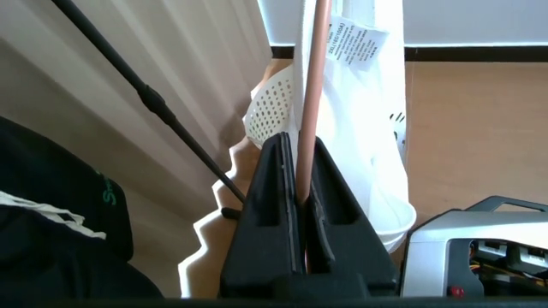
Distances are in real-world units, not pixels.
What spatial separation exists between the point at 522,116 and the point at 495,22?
397mm

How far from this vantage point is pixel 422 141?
117.1 centimetres

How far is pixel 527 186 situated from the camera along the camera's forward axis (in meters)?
0.962

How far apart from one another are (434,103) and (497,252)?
2.347 feet

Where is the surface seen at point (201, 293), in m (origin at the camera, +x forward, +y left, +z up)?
(1.098, 0.279, -0.559)

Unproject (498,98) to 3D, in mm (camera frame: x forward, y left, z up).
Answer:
(1158, -958, 232)

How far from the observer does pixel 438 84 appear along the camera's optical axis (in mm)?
1290

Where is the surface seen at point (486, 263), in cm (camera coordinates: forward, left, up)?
(76.3, -59.8, -30.7)

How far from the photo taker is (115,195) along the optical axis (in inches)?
23.62

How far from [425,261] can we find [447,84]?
906 mm

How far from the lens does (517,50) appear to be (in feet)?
3.817

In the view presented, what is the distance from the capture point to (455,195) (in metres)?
1.022

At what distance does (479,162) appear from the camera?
1053mm

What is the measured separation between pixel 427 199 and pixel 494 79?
658 mm

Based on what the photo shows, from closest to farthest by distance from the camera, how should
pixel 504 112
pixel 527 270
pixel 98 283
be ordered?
pixel 98 283, pixel 527 270, pixel 504 112

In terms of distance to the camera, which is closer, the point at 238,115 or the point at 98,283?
the point at 98,283

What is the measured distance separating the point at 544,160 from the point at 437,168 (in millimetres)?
335

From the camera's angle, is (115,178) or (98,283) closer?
(98,283)

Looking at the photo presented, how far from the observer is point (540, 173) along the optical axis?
38.18 inches

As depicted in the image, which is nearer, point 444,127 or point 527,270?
point 527,270

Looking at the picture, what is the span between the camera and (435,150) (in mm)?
1133

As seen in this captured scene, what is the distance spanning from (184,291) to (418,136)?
3.860ft

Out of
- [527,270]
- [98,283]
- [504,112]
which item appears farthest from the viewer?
[504,112]
